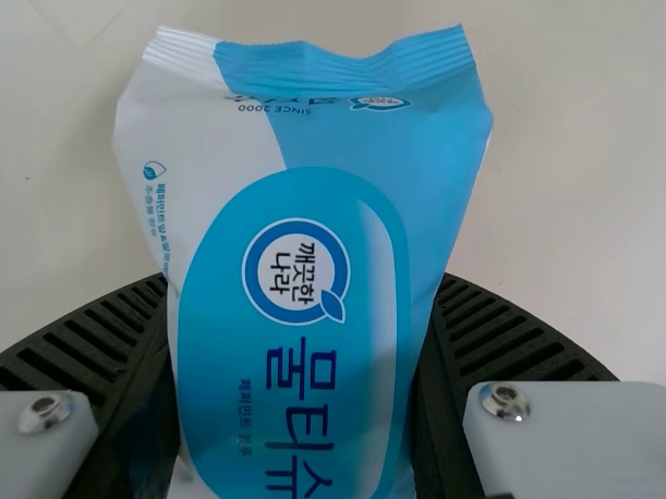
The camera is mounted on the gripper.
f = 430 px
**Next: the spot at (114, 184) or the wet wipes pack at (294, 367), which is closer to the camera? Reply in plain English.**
The nearer one is the wet wipes pack at (294, 367).

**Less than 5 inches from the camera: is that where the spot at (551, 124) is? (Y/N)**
N

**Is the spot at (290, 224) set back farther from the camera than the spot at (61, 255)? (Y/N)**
N

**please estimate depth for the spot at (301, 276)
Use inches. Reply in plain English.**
Somewhere near 3.3 inches.

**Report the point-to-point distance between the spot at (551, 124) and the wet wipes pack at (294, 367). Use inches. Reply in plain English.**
I get 5.5 inches.

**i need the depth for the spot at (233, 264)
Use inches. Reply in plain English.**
3.3 inches.

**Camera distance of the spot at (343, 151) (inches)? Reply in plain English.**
The spot at (343, 151) sits about 3.2 inches away.

